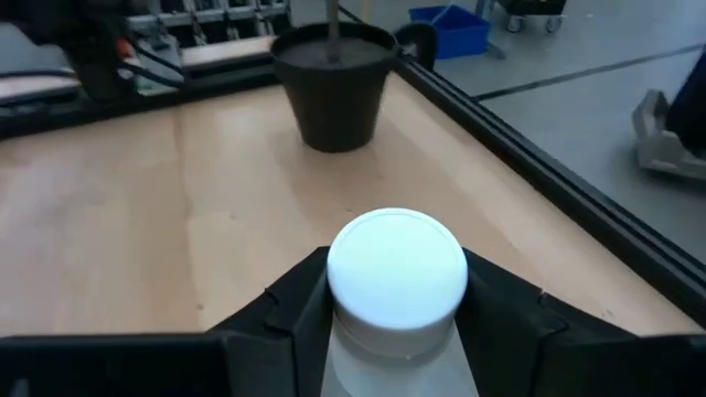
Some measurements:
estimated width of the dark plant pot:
0.090 m
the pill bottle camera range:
0.086 m
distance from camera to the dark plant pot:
0.305 m
